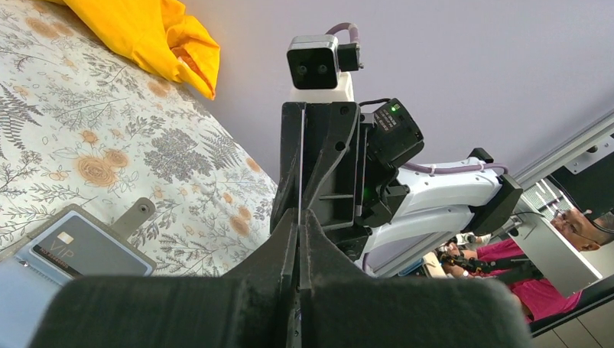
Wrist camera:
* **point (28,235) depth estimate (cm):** 27.2
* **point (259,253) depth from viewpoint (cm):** 9.3
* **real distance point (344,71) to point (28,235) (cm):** 30.2
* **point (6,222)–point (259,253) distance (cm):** 29.3
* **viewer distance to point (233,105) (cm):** 79.1
